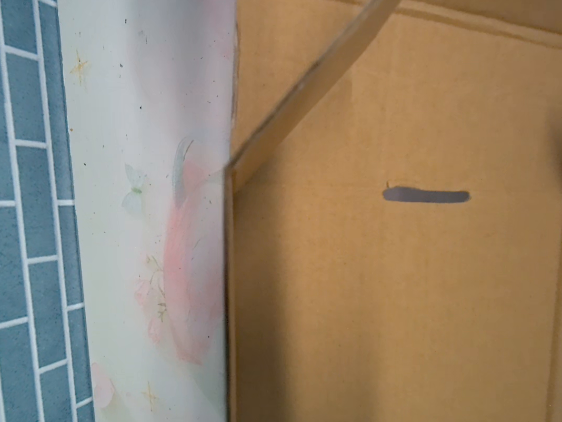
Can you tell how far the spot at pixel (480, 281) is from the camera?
18.7 centimeters.
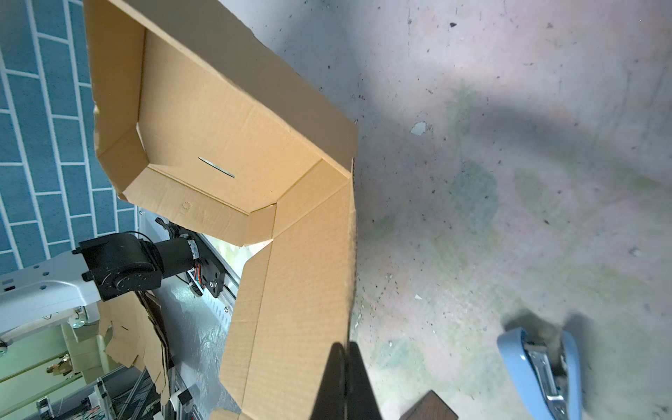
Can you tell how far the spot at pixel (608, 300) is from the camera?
14.5 centimeters.
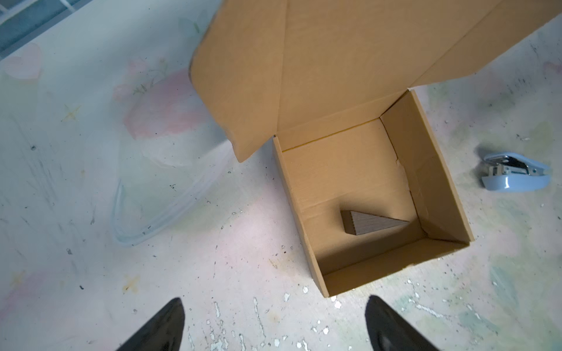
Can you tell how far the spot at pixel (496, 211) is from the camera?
24.3 centimeters.
